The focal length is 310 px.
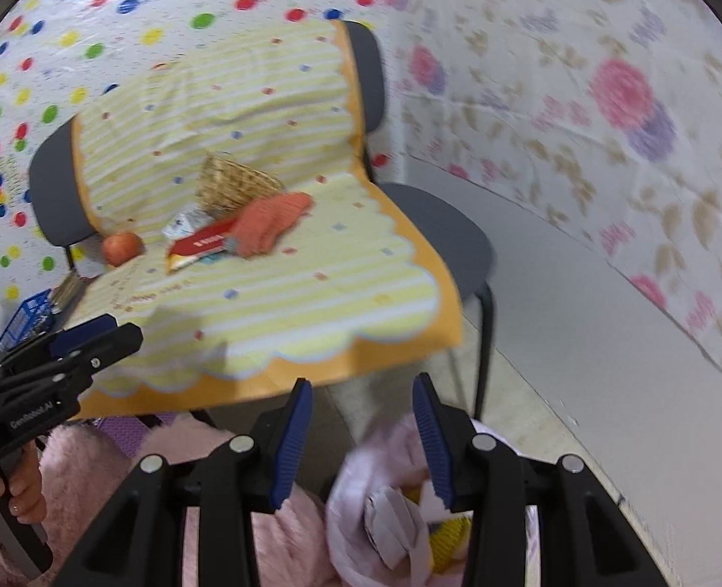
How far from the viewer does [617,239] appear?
35.0cm

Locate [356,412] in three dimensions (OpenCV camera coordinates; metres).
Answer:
(-0.011, 0.281, 0.691)

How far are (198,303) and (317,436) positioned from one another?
474 mm

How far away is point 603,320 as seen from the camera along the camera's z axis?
1.377 ft

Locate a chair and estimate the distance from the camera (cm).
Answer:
(441, 229), 36.2 cm

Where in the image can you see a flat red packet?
[202, 244]

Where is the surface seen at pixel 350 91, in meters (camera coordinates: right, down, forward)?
(-0.018, -0.360, 0.464)

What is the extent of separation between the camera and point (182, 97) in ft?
1.290

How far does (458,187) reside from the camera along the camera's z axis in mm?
690

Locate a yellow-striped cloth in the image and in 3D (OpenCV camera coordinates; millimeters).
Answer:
(282,294), at (-80, 1, 308)

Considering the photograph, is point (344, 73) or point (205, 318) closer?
point (205, 318)

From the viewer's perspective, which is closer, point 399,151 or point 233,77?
point 233,77

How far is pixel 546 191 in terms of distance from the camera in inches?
18.08

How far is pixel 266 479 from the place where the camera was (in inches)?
2.44

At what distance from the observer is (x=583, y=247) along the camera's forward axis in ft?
1.391

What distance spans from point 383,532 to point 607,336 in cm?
49.3

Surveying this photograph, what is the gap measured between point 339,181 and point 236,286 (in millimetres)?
335

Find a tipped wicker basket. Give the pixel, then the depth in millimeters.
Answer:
(234,182), 429 millimeters

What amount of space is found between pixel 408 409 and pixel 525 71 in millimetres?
748

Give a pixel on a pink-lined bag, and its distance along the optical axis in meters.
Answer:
[361,479], 0.338 meters

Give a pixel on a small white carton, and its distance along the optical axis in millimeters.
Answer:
[187, 224], 421 millimeters

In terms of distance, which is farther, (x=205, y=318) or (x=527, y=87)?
(x=527, y=87)

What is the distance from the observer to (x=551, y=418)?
59.4 cm
